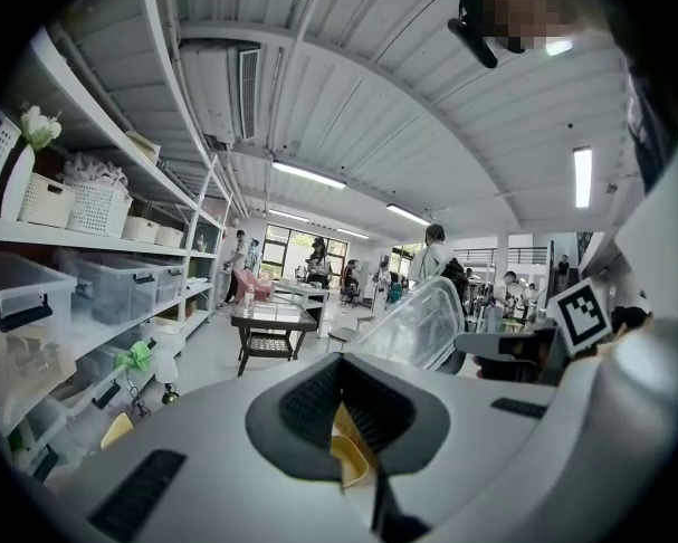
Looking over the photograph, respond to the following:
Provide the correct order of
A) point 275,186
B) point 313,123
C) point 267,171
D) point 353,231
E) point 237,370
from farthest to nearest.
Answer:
point 353,231 > point 275,186 > point 267,171 > point 313,123 > point 237,370

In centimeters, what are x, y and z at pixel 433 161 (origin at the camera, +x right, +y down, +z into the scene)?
(136.1, -157.4, 198.7)

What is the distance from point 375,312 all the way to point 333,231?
2479mm

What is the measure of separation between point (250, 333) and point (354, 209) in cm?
380.5

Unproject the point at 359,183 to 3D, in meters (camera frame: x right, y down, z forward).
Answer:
(0.379, -1.643, 2.942)

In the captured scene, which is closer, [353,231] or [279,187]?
[279,187]

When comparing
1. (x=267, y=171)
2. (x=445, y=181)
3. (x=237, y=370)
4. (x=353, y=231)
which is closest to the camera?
(x=237, y=370)

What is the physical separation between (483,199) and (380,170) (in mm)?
1954

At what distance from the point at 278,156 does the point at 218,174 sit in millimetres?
1124

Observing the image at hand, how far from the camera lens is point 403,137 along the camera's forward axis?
1733mm

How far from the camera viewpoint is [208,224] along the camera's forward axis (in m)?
2.00

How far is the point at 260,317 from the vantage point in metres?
1.07

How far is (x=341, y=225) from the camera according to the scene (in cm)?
469.0

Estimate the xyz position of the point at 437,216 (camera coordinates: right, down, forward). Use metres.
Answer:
(2.330, -1.312, 3.589)

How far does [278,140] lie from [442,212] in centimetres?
353.2

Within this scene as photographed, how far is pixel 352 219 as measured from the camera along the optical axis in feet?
15.39

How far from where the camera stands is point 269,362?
60.40 inches

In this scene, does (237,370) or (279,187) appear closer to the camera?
(237,370)

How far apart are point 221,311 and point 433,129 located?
4.08 meters

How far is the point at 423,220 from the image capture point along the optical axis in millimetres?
3210

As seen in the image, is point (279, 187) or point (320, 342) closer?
point (320, 342)

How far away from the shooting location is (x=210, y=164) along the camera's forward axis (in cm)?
118.4

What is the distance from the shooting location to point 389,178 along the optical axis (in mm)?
2677
